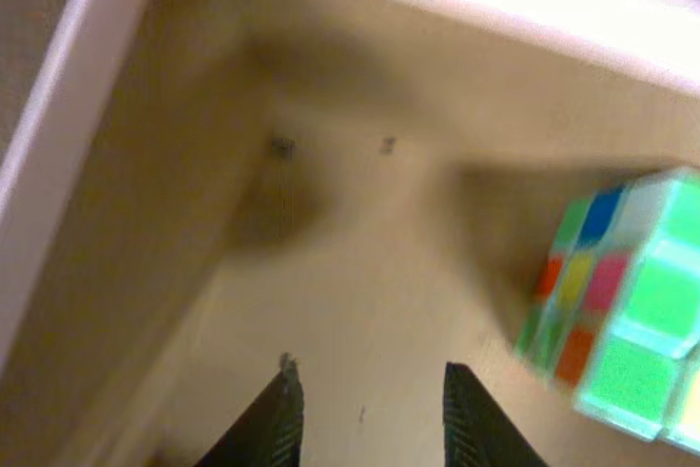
From the wrist cam's point of view, where is the colourful puzzle cube relative to the gripper's aim, horizontally and vertically?
Options: left: 0.069m; up: 0.009m | right: 0.069m; up: 0.009m
Answer: right: 0.069m; up: 0.009m
how far ahead of the gripper tips is the colourful puzzle cube along its axis
Answer in m.
Answer: 0.011m
